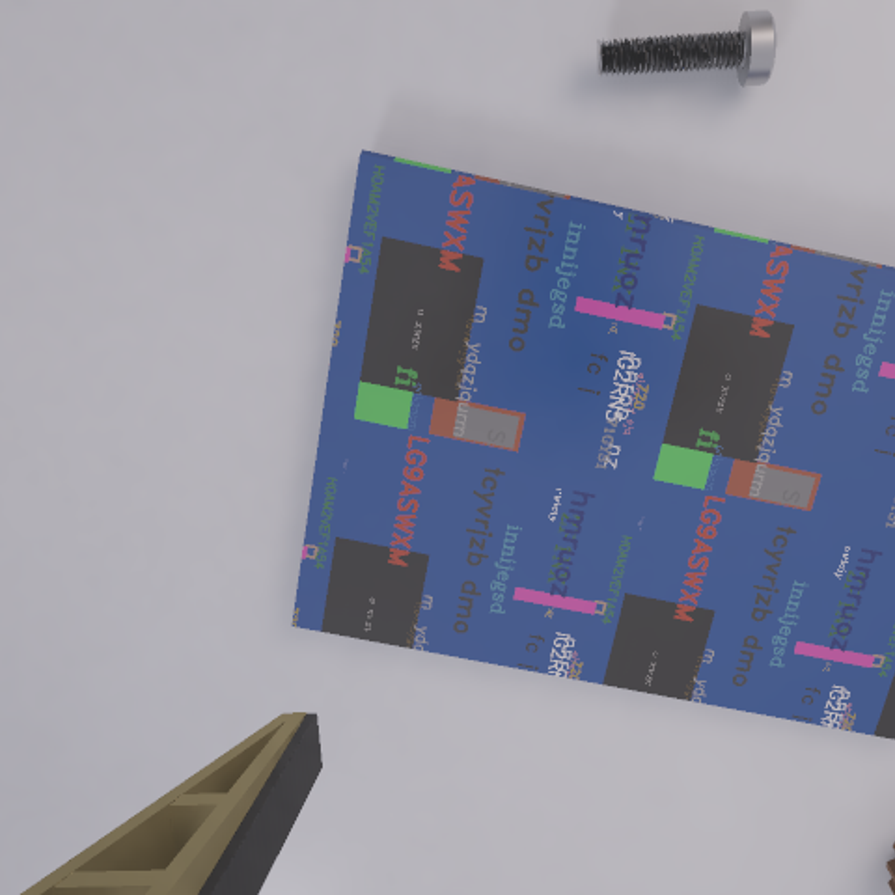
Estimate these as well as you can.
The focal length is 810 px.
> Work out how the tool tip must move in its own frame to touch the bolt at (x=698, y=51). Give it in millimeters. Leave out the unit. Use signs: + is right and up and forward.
[17, 101, 108]
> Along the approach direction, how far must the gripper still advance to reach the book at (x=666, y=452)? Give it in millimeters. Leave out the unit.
112
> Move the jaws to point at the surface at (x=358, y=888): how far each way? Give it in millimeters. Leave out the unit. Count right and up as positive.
[-74, -128]
